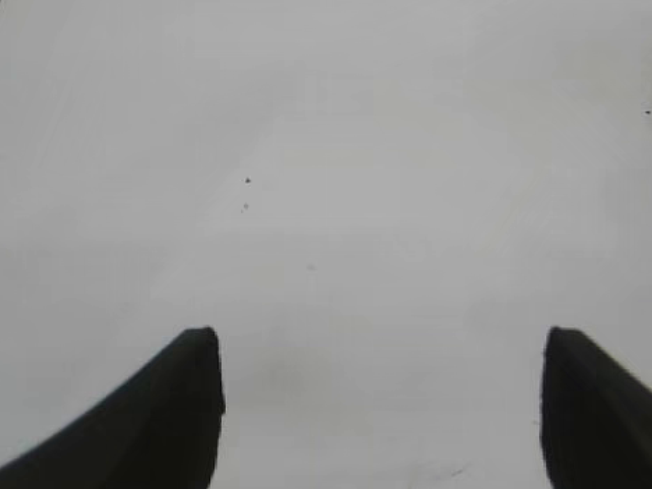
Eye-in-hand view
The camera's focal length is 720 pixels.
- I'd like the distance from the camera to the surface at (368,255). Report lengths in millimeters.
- 405 millimeters from the camera.
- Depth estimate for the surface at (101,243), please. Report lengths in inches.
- 16.7 inches from the camera.
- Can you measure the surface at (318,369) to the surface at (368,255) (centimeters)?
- 7.2 centimeters
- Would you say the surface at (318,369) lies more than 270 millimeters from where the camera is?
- yes
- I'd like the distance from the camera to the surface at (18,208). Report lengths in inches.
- 17.5 inches.
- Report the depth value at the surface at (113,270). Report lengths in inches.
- Roughly 16.3 inches.
